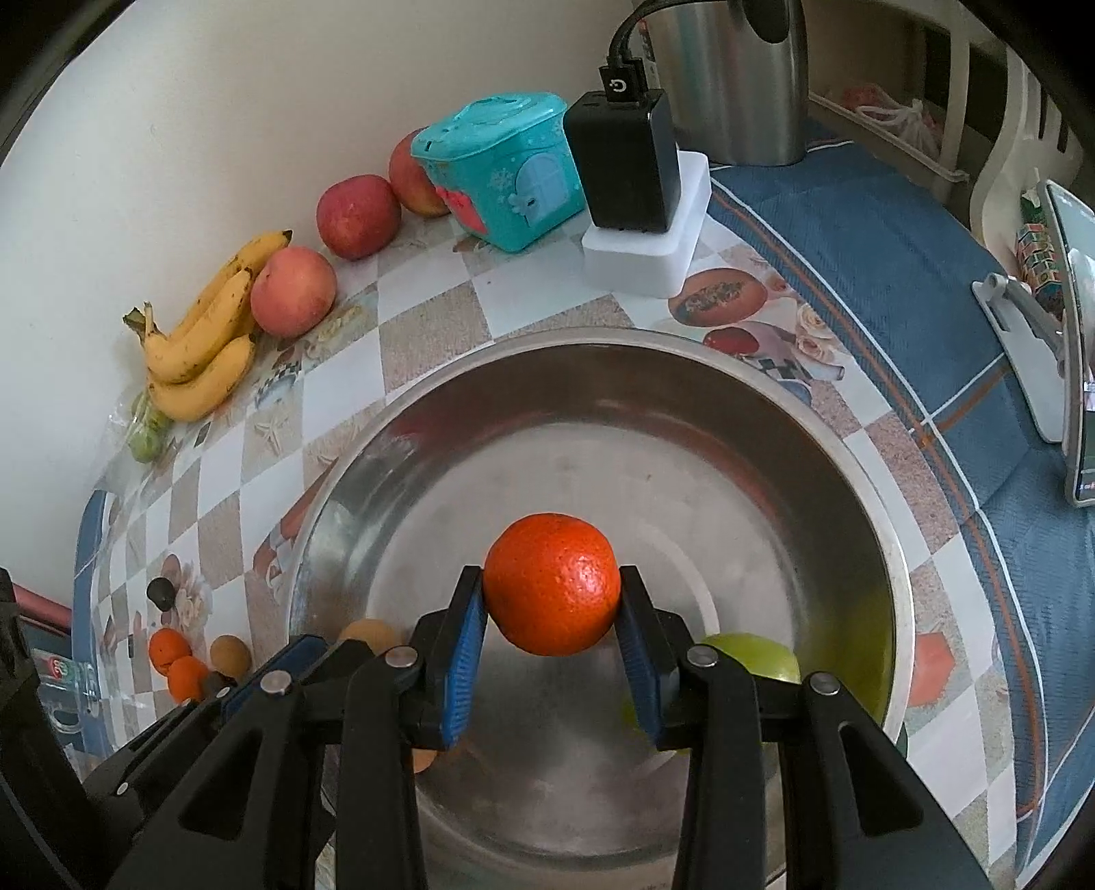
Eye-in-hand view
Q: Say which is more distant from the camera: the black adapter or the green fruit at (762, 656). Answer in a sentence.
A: The black adapter is further.
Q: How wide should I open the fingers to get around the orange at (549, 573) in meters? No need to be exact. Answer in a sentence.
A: It's about 0.04 m across.
